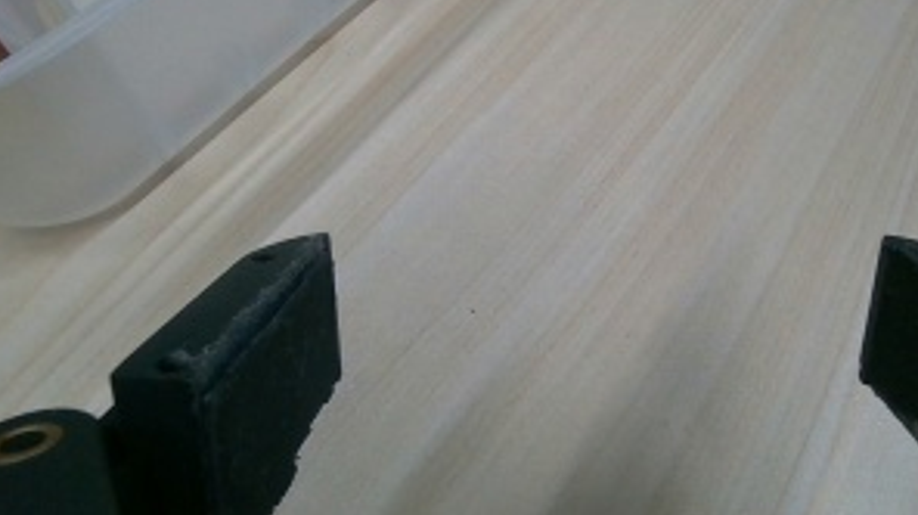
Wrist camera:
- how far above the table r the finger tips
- around 3.6 cm
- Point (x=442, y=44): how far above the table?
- around 0.0 cm
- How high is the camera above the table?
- around 13.7 cm
